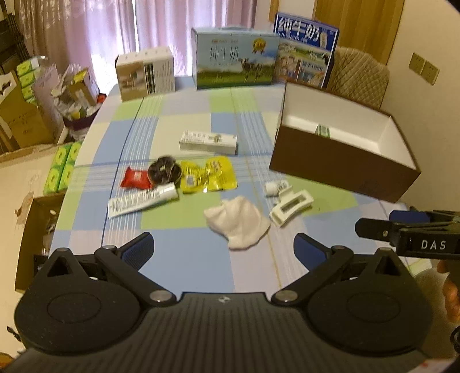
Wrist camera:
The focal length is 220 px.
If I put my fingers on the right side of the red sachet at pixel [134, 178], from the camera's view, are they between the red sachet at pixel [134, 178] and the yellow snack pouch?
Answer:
Yes
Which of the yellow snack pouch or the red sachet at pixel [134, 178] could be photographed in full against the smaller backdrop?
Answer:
The red sachet
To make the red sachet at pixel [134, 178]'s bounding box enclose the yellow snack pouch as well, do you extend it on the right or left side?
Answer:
Right
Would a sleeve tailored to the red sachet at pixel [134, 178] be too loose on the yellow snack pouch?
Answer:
No
